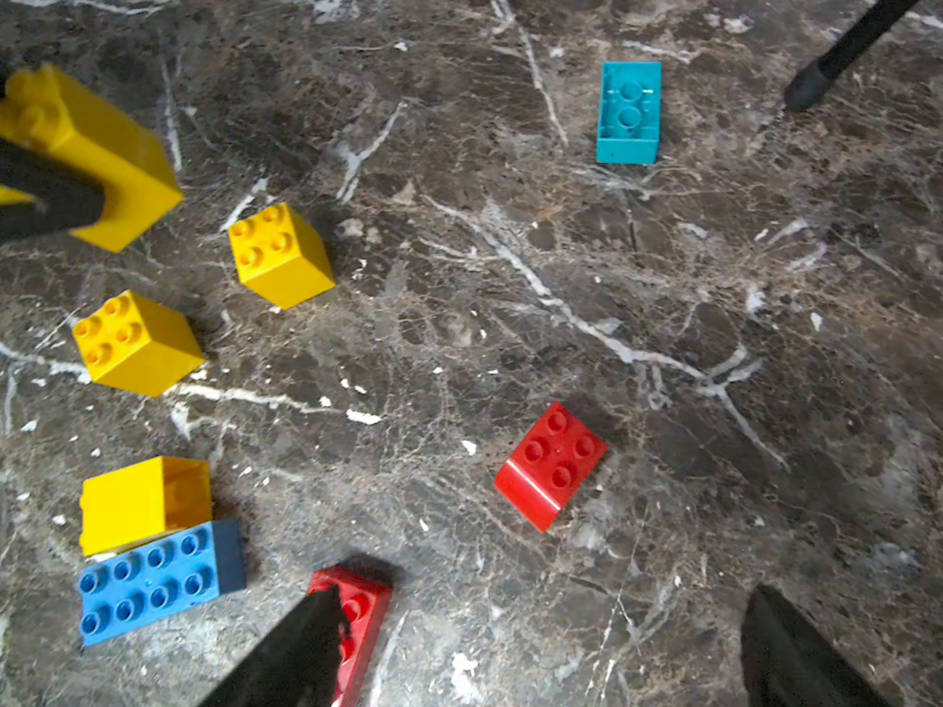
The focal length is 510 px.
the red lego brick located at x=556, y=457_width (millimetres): 31
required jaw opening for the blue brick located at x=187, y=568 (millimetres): 31
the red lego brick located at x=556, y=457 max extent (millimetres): 46
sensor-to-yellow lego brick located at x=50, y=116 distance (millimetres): 150
